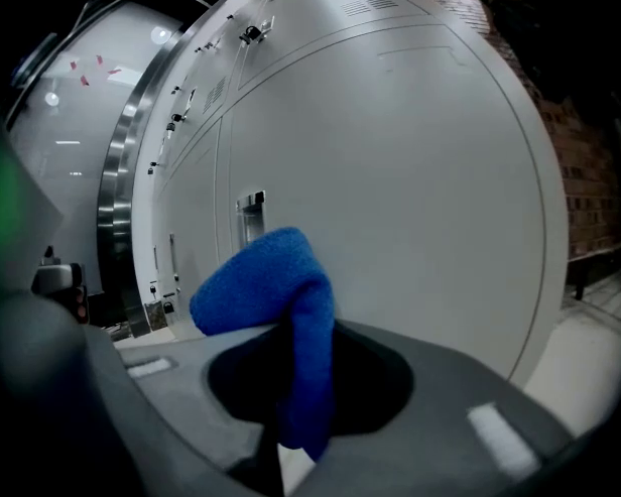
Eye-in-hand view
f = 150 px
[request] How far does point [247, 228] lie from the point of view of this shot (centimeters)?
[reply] Approximately 14.7 centimeters.
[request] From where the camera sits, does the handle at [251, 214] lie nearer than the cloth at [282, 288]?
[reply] No.
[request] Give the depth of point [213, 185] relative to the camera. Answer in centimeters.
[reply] Approximately 17.6 centimeters.
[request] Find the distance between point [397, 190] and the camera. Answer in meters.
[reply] Approximately 0.084 meters.
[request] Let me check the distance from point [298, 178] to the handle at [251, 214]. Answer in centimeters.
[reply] Approximately 6.0 centimeters.
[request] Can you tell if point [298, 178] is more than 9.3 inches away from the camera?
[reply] No.
